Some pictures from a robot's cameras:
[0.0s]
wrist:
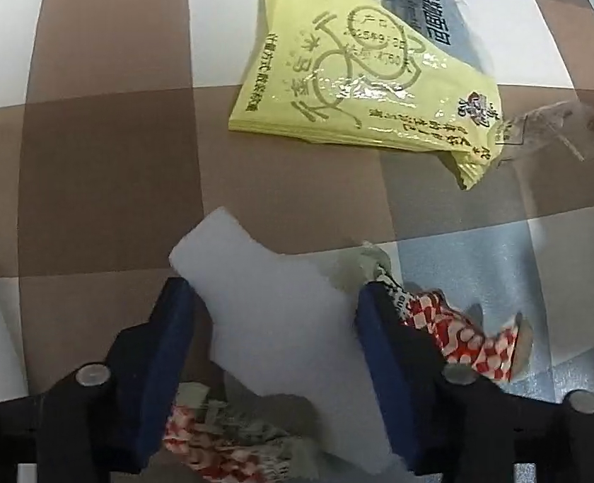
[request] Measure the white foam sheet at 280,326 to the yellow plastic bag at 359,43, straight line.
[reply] The segment joining the white foam sheet at 280,326 and the yellow plastic bag at 359,43 has a length of 4.0 in.
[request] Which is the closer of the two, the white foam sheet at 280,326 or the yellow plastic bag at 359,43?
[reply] Of the white foam sheet at 280,326 and the yellow plastic bag at 359,43, nearest the camera position is the white foam sheet.
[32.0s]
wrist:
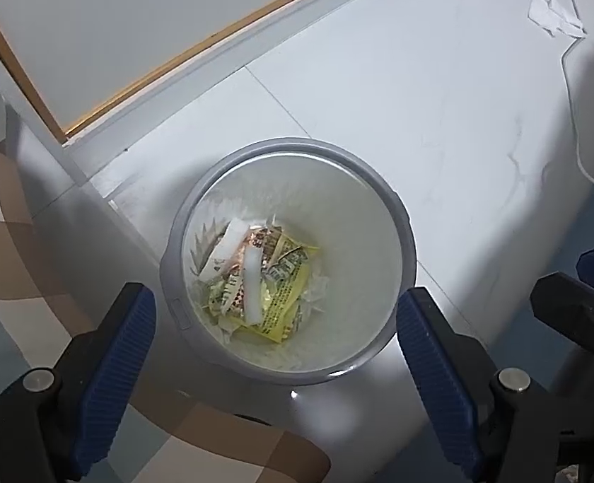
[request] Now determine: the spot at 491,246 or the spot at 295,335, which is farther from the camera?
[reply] Between the spot at 491,246 and the spot at 295,335, the one lying at greater depth is the spot at 491,246.
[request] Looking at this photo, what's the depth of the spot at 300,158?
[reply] The picture puts the spot at 300,158 at a depth of 14.6 in.
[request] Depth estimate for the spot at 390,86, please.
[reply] From where the picture was taken, the spot at 390,86 is about 25.5 in away.
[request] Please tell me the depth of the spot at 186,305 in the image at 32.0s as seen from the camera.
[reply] The camera's distance to the spot at 186,305 in the image at 32.0s comes out to 12.5 in.
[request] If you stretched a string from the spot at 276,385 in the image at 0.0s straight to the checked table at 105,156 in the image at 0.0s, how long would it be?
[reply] The straight-line distance between the spot at 276,385 in the image at 0.0s and the checked table at 105,156 in the image at 0.0s is 3.5 in.
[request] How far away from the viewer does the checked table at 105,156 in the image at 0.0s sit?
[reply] The estimated depth of the checked table at 105,156 in the image at 0.0s from the camera is 5.2 in.
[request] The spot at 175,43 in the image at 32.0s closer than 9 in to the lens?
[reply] no
